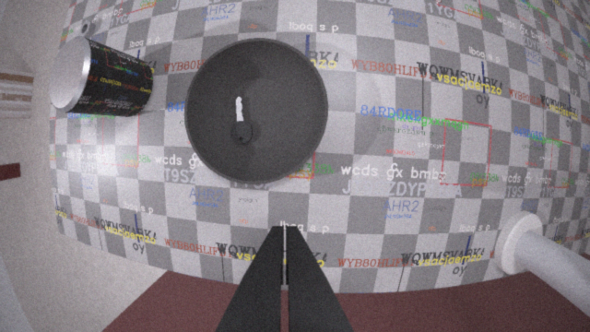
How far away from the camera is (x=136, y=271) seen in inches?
51.88

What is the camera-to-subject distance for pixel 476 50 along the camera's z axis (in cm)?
21.7

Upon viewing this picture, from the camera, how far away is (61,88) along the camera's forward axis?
146 mm

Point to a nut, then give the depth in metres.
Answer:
(89, 29), 0.239 metres

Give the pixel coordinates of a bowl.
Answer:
(268,106)

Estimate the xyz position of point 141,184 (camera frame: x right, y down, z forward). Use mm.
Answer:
(-191, 24, 266)

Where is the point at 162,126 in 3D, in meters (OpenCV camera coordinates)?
(-0.153, -0.045, 0.256)

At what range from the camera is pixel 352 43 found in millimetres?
231

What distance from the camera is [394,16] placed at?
22.3 centimetres

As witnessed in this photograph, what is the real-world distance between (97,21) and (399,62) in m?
0.432

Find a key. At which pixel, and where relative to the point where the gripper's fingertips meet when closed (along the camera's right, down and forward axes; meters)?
(241,125), offset (-0.048, -0.077, 0.110)

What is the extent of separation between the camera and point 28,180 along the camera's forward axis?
1.366 metres

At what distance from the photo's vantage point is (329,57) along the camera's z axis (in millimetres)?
234

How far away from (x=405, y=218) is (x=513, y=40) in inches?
11.36

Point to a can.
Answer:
(99, 80)

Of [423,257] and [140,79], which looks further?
[423,257]

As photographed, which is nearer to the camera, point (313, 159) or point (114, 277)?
point (313, 159)

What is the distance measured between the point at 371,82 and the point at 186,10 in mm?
234

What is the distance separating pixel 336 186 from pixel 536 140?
0.296 m

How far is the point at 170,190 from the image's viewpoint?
10.36 inches

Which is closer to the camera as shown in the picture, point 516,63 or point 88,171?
point 516,63
